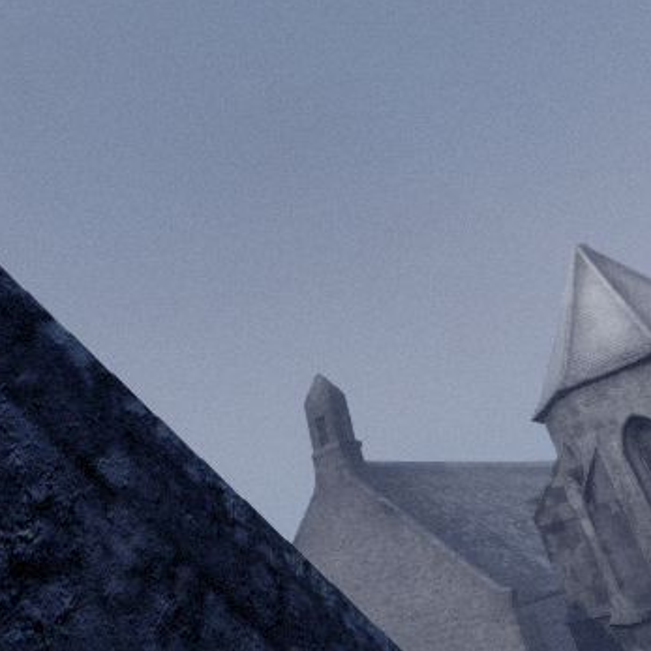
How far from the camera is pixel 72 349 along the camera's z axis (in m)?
1.75

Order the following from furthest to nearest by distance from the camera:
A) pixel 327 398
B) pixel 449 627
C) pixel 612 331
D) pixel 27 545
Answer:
pixel 327 398 > pixel 449 627 > pixel 612 331 > pixel 27 545

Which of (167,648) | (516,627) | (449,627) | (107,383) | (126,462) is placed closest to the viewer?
(167,648)

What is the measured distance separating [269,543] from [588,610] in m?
18.7

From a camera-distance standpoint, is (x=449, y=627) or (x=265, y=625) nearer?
(x=265, y=625)

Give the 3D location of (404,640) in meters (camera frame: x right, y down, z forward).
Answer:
(2.72, 11.02, 23.82)

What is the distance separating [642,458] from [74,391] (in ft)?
56.4

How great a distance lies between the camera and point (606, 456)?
16.3 meters

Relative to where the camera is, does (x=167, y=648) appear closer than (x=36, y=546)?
No

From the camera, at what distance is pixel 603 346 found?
17.2 m

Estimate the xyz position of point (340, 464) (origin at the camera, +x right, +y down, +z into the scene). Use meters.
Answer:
(0.55, 5.72, 27.17)

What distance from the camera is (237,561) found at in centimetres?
174

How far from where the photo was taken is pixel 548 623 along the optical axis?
22.5m

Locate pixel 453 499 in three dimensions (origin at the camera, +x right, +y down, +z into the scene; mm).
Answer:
(5558, 7455, 28596)

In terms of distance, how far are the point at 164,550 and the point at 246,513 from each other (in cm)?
35

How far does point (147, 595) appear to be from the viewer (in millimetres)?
1548

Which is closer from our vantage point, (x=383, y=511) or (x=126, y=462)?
(x=126, y=462)

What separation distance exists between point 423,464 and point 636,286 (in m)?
16.8

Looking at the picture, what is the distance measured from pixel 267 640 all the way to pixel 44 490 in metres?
0.71

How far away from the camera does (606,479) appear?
16195 mm

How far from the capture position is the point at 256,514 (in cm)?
196

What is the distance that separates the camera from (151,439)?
5.85 feet

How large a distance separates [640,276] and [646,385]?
4196 mm
